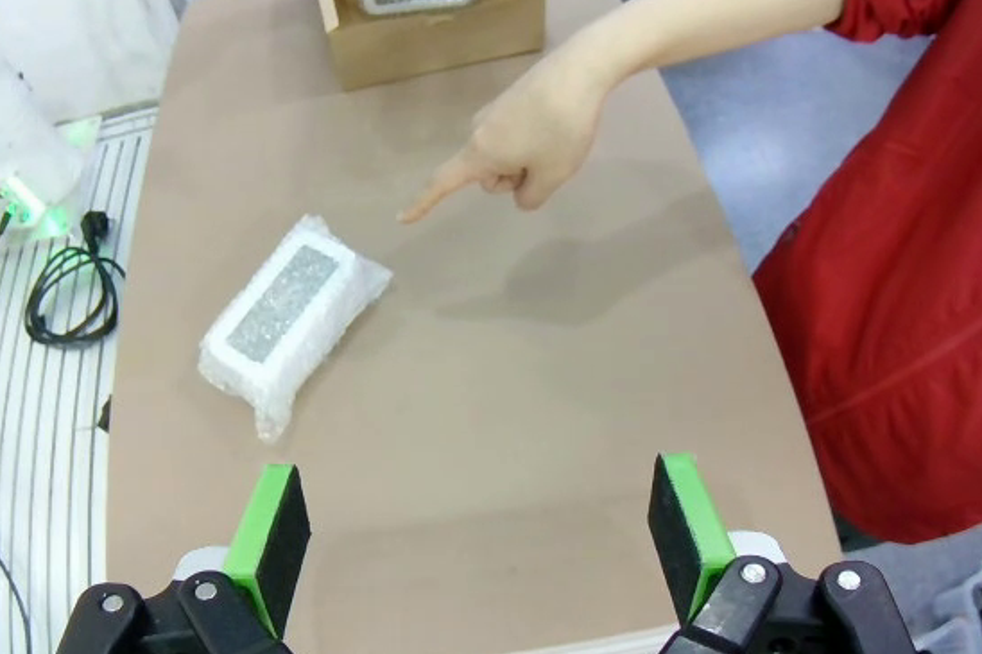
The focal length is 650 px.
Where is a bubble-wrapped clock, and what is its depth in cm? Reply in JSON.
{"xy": [287, 319], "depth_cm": 50.3}
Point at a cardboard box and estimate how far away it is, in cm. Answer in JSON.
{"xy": [430, 31], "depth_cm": 67.1}
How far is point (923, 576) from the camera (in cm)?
116.4
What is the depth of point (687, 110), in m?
1.912
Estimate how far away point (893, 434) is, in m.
0.461
